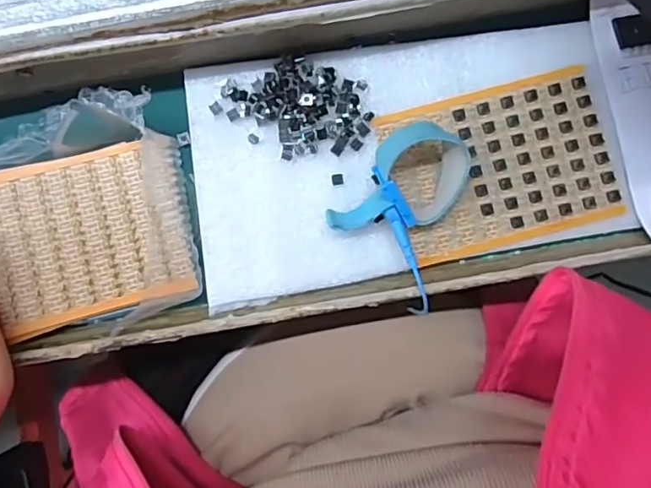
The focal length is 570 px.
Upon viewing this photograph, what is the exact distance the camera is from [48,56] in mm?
253

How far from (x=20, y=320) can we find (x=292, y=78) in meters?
0.196

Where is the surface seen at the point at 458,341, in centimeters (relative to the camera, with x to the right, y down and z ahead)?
(8.1, 5.7, 38.4)

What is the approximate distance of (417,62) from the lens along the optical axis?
31.9cm

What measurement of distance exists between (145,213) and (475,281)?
0.597 ft

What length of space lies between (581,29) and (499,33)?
0.047m

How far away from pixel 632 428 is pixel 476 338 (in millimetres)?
142

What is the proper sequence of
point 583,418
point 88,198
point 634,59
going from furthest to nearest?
point 634,59
point 88,198
point 583,418

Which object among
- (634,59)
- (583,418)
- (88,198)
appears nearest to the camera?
(583,418)

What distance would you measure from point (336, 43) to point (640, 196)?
18.8cm

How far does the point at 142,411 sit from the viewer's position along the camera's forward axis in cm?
42.9

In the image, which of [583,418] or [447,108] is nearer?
[583,418]

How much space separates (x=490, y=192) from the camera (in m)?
0.327

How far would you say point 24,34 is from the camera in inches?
9.59

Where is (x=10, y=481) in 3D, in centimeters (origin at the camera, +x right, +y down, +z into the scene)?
(-18.7, 13.7, 33.8)

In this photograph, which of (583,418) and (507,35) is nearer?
(583,418)

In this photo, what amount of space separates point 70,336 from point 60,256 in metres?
0.047

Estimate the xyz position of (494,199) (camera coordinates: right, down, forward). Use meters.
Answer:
(0.091, -0.027, 0.327)

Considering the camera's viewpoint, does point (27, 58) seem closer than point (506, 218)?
Yes

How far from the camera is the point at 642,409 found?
0.260m

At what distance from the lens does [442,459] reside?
0.938 ft

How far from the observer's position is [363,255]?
322 mm

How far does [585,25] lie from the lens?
1.071 feet
